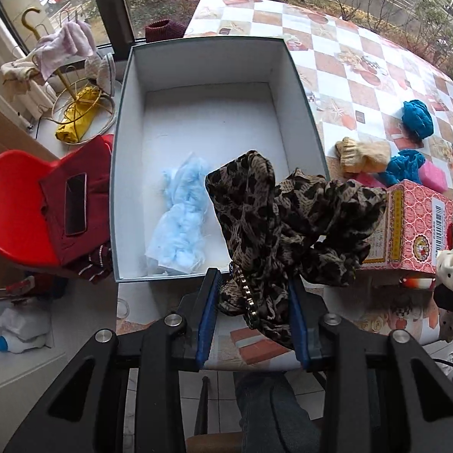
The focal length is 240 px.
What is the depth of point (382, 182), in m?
0.311
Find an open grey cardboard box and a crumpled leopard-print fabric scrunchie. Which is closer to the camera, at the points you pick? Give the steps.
Open grey cardboard box: pixel (125, 169), depth ≈ 22.0 cm
Crumpled leopard-print fabric scrunchie: pixel (288, 223), depth ≈ 9.6 cm
Depths: 9.6 < 22.0
Closer: crumpled leopard-print fabric scrunchie
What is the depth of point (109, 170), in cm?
50.9
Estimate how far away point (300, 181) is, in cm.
9.9
